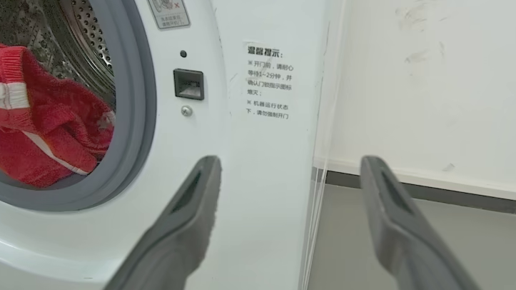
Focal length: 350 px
- I'd like the real length of the printed notice at (269, 68), please.
[A] 71 millimeters [B] 23 millimeters [C] 33 millimeters [D] 49 millimeters
- D
- Could a parallel gripper set to 60 millimeters close around the printed notice at (269, 68)?
[A] Yes [B] No
- A
- Distance of the printed notice at (269, 68) from the lens?
[A] 84 millimeters [B] 136 millimeters [C] 221 millimeters
- C
